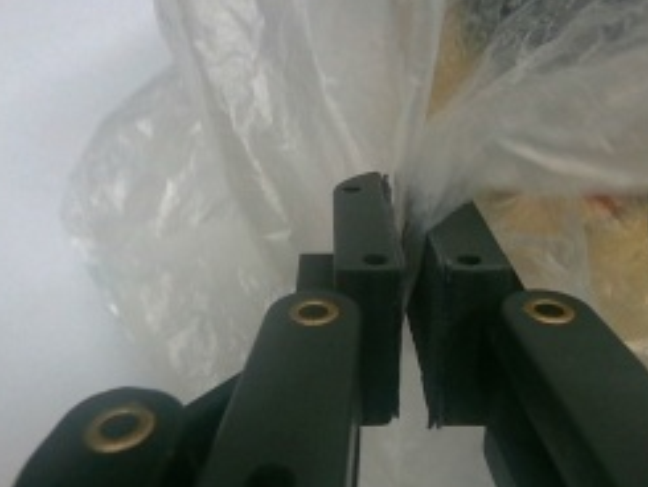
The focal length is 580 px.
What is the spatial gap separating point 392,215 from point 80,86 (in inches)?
6.75

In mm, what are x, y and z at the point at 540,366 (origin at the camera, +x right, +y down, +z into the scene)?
(25, 14, 65)

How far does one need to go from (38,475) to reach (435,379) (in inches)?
2.12

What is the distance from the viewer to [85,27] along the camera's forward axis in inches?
9.50

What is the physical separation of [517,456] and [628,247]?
9.4 cm

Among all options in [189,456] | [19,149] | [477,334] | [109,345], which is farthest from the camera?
[19,149]

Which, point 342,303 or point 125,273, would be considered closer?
point 342,303

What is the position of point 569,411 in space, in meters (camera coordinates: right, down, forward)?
(0.026, 0.017, 0.058)

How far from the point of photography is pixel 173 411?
0.210ft

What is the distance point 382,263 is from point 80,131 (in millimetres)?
164

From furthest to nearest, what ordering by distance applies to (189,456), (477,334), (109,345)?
1. (109,345)
2. (477,334)
3. (189,456)

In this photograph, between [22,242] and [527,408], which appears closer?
[527,408]

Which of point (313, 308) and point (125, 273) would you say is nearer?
point (313, 308)

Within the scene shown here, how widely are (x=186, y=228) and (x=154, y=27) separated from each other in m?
0.112

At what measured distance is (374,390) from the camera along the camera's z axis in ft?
0.283

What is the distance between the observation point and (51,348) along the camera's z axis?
0.169 meters

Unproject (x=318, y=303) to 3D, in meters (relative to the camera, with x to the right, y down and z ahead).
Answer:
(-0.001, 0.008, 0.080)

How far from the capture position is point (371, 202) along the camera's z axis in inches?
4.03

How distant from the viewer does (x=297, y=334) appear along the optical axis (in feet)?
0.241

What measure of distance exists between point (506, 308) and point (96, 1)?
0.241 metres

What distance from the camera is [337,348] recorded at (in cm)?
7.1

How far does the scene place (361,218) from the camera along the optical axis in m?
0.097

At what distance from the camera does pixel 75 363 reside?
0.167 meters
